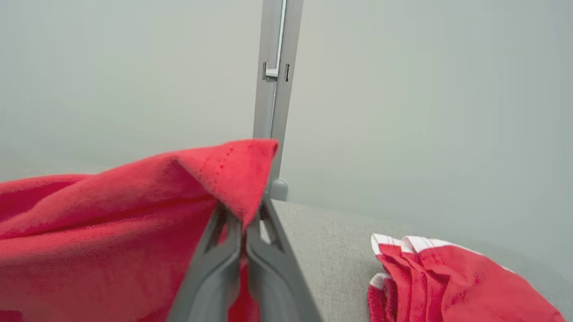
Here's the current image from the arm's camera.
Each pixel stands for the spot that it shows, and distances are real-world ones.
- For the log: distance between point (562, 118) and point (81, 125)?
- My estimate is 990 millimeters.
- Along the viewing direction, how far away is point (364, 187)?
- It's about 772 millimeters away.
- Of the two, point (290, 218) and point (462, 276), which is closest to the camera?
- That would be point (462, 276).
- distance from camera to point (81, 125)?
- Roughly 798 millimeters from the viewpoint.
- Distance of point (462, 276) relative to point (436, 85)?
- Around 457 millimeters, point to point.
